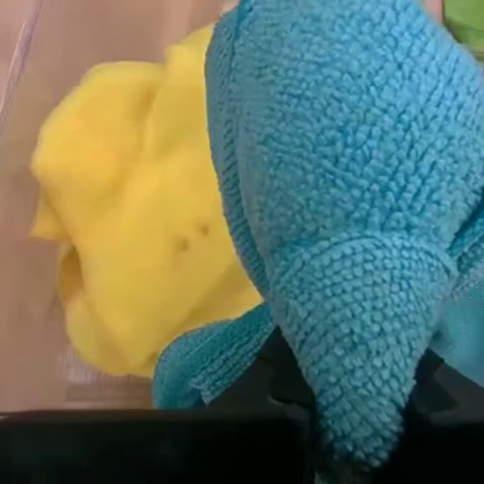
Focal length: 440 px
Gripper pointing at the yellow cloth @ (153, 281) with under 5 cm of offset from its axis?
Nope.

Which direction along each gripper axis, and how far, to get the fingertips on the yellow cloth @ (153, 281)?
7.9 cm left, then 3.3 cm down, then 9.0 cm forward.

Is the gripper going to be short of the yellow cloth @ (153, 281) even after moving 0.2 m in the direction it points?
Nope.

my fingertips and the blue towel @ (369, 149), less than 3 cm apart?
Nope.

